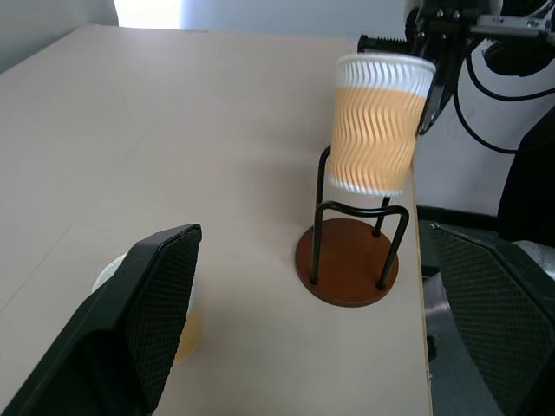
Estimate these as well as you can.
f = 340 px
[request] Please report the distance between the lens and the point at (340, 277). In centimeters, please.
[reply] 32.6 cm
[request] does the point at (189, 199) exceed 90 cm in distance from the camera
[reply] No
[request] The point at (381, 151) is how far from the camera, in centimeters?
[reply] 23.7 cm
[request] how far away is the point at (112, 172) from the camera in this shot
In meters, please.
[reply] 0.454 m
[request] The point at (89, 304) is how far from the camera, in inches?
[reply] 2.5 in
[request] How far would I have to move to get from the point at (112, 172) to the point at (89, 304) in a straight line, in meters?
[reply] 0.437 m
